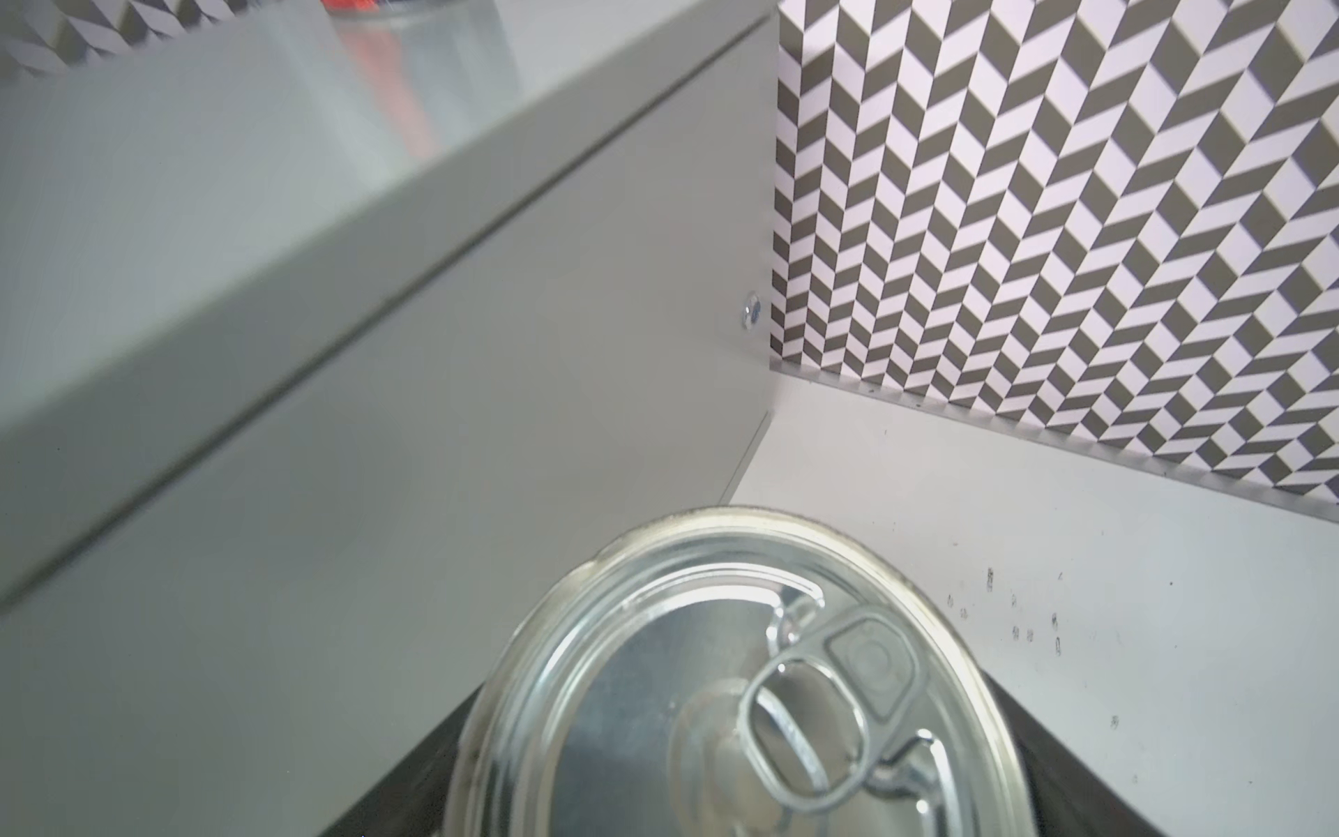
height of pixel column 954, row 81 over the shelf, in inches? 11 inches.
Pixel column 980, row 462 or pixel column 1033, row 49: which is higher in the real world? Pixel column 1033, row 49.
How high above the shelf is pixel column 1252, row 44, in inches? 12 inches.
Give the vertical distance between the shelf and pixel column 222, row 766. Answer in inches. 10 inches.
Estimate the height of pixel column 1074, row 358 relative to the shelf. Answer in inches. 3 inches.
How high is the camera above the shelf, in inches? 16 inches.
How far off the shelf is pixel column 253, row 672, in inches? 11 inches.
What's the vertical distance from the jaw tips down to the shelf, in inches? 12 inches.
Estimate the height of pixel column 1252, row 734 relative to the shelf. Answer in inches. 0 inches.
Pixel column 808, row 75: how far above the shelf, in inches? 11 inches.
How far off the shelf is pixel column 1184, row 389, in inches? 3 inches.
